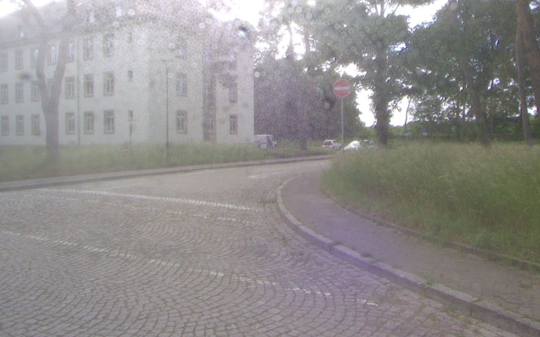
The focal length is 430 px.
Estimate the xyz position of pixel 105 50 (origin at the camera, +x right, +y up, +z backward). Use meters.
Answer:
(-15.80, 10.93, -41.96)

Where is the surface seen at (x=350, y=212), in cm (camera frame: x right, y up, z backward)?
(164, -86, -884)

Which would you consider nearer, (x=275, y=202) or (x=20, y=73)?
(x=275, y=202)

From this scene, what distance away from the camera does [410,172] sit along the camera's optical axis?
8.09 meters

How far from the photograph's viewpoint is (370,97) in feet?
62.5

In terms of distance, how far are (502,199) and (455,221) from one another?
0.80 meters

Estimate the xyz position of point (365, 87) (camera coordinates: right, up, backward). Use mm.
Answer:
(4755, 3882, -21161)

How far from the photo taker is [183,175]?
19249mm

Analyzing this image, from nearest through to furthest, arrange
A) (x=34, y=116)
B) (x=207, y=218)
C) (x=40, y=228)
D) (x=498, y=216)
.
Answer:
1. (x=498, y=216)
2. (x=40, y=228)
3. (x=207, y=218)
4. (x=34, y=116)

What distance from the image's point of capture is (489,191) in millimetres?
6122

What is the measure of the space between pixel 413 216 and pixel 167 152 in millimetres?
18875

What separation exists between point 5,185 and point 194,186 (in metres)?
6.29

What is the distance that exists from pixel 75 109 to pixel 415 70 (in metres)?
37.1

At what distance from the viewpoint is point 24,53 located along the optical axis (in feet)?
160

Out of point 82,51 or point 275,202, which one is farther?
point 82,51

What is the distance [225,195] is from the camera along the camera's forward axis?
40.0 feet

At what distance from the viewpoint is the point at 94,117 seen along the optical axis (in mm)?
43157

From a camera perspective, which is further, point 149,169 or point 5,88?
point 5,88

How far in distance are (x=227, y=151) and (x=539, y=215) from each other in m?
24.4

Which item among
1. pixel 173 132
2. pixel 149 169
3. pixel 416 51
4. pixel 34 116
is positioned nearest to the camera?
pixel 416 51

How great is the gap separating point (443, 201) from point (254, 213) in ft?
13.7

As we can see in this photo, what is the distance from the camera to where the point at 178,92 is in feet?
139

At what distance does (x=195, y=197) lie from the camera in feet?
39.2
